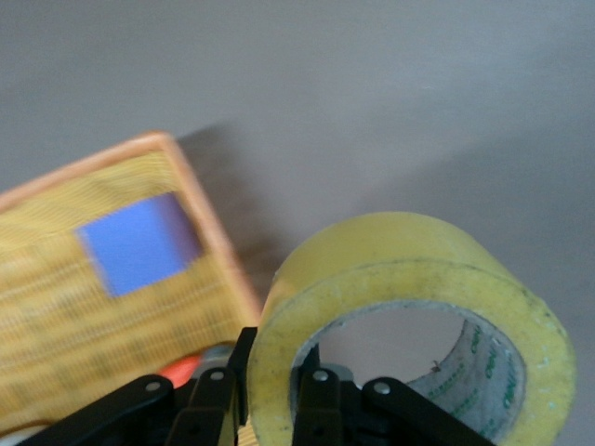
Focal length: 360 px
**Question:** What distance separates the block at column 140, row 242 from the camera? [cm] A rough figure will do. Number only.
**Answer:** 27

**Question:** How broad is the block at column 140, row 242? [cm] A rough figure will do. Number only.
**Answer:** 8

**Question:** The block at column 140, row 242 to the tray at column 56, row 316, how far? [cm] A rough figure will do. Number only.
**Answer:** 16

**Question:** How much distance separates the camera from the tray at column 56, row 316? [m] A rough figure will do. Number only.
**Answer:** 0.35

